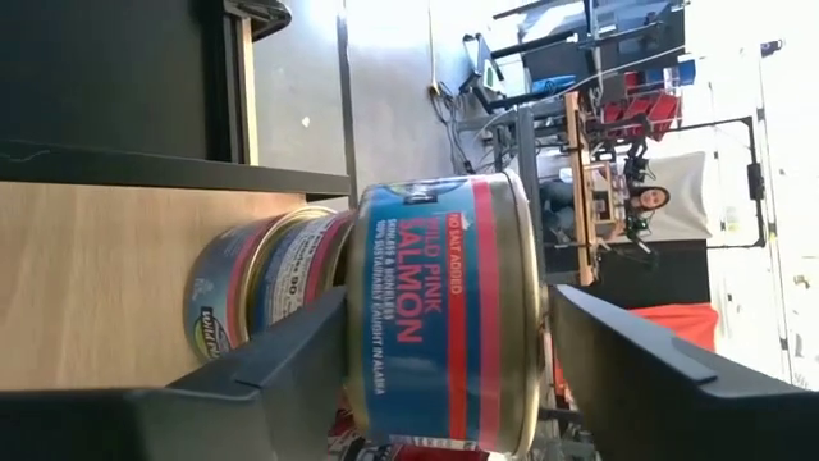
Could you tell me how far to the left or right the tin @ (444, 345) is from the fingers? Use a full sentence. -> Centering the tool tip on the tin @ (444, 345) calls for a sideways translation of 0.4 centimeters left.
